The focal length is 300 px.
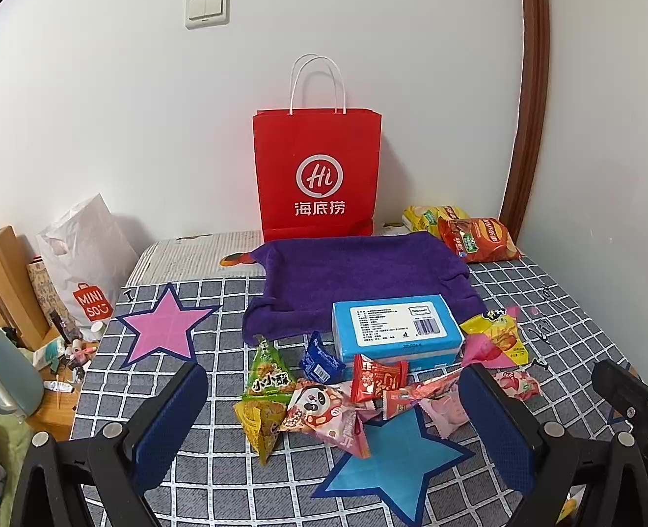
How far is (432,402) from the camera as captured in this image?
0.973 ft

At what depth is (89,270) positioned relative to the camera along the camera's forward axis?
48.9cm

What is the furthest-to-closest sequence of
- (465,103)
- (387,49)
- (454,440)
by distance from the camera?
(465,103), (387,49), (454,440)

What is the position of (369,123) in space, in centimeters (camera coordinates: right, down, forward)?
(7.8, -24.8, 48.8)

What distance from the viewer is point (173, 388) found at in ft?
0.27

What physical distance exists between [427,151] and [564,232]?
42.0 centimetres

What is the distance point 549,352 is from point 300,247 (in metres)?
0.48

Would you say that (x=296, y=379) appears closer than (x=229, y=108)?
Yes

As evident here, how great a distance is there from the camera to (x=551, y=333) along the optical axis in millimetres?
396

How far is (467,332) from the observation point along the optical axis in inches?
15.33

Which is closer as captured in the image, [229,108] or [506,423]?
[506,423]

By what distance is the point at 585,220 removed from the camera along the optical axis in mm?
520

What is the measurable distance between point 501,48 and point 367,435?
0.88 meters

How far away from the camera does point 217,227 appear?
26.39 inches

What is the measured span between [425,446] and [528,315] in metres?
0.32

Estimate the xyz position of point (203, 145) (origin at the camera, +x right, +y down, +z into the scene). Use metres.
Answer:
(-0.253, -0.250, 0.565)

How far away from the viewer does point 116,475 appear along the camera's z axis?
0.145ft

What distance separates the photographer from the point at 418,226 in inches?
25.35

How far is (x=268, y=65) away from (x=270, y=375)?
55.4cm

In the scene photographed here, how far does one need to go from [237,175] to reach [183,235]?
0.20 metres

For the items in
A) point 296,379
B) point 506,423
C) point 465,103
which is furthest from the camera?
point 465,103

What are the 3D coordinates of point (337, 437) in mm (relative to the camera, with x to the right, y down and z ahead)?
(12, 162, 247)
